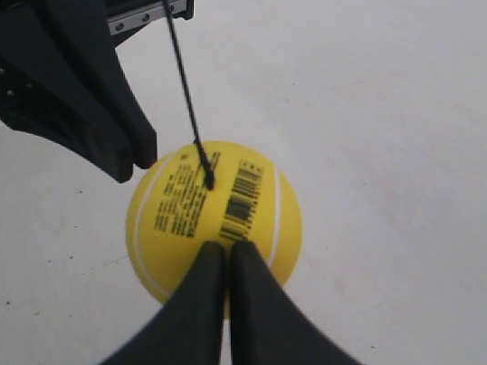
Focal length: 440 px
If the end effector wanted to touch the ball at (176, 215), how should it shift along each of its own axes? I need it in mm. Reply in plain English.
Move the gripper 14 millimeters left, 15 millimeters up and 5 millimeters forward.

